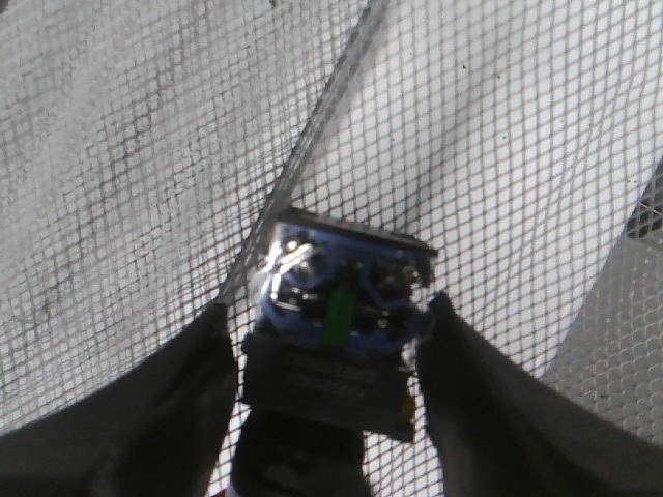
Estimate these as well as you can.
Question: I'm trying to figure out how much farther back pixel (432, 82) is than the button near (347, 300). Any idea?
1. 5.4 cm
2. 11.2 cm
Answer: 2

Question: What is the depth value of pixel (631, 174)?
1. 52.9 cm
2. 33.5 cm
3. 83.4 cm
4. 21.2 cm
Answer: 4

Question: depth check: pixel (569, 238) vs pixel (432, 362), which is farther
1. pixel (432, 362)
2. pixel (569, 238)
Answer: 2

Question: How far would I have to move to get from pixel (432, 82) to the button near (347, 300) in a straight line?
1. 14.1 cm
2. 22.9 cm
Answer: 1

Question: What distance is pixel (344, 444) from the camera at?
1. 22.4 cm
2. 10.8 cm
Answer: 2

